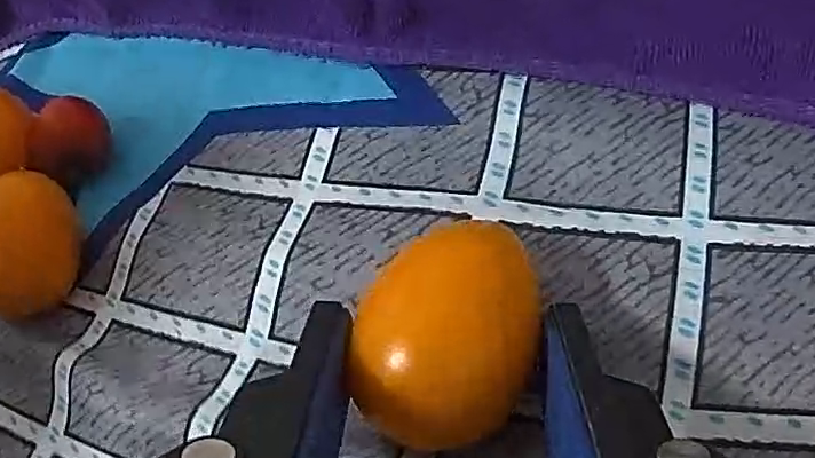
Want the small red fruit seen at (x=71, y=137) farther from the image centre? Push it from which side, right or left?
right
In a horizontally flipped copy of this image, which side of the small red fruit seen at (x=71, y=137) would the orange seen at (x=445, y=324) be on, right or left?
left
